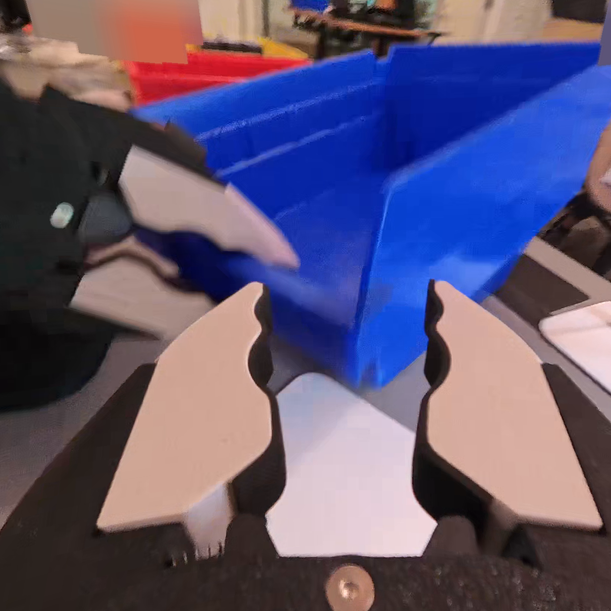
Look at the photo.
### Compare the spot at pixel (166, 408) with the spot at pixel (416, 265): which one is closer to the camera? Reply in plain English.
Should be the spot at pixel (166, 408).

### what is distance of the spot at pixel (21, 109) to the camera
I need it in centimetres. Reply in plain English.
Approximately 16.0 cm.

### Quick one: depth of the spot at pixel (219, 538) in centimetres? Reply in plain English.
It's roughly 6.8 cm from the lens.

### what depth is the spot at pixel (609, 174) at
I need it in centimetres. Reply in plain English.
The depth is 36.1 cm.

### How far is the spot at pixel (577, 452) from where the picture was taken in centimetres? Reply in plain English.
6.6 cm or so.

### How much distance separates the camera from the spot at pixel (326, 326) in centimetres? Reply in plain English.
Roughly 15.4 cm from the viewpoint.

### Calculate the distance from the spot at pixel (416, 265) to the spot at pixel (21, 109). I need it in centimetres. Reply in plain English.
It comes to 15.7 cm.

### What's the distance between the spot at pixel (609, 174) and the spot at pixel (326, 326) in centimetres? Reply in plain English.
About 38.3 cm.

